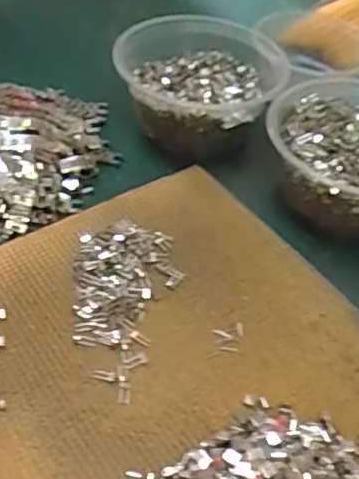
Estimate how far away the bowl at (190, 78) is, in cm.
48.4
